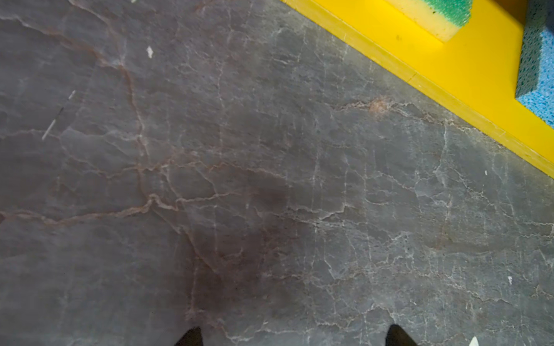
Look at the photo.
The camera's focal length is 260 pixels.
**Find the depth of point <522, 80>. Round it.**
21 centimeters.

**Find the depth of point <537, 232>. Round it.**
21 centimeters.

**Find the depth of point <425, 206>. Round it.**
18 centimeters.

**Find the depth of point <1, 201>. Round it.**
12 centimeters.

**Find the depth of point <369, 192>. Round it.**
17 centimeters.

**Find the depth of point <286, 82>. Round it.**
16 centimeters.

